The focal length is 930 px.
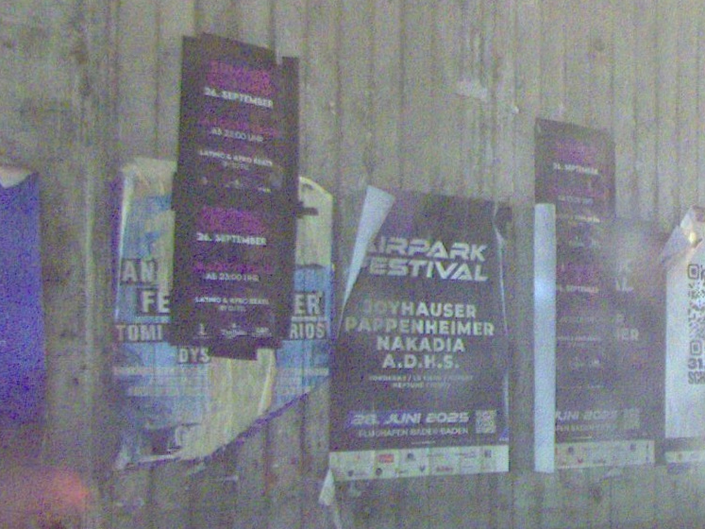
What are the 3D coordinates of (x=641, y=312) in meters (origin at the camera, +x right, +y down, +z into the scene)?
(1.01, 0.15, 3.16)

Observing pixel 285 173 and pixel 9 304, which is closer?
pixel 9 304

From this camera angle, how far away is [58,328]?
254 cm

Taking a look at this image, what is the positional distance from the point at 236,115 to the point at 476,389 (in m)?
1.04

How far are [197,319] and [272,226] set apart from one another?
324 mm

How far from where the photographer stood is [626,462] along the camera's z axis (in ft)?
10.2

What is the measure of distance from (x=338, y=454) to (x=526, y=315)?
753mm

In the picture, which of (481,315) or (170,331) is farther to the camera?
(481,315)

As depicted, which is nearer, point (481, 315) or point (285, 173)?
point (285, 173)

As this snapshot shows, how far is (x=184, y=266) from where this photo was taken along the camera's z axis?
2635mm

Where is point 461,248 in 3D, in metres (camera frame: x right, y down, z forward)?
(0.34, -0.05, 2.95)

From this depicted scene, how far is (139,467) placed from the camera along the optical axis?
99.0 inches

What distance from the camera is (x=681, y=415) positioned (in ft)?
10.5

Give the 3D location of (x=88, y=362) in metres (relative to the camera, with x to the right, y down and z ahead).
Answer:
(-0.65, 0.25, 2.52)

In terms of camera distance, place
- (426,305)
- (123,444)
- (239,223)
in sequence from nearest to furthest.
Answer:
1. (123,444)
2. (239,223)
3. (426,305)

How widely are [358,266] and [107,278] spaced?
0.69 meters

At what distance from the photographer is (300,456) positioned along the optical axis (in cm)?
267

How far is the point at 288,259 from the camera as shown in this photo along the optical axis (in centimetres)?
272

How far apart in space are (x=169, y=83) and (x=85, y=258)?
490 mm

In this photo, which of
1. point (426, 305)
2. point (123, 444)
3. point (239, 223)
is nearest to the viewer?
point (123, 444)

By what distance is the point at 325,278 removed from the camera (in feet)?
9.00

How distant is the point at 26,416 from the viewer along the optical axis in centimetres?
248

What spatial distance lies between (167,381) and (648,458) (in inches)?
65.3
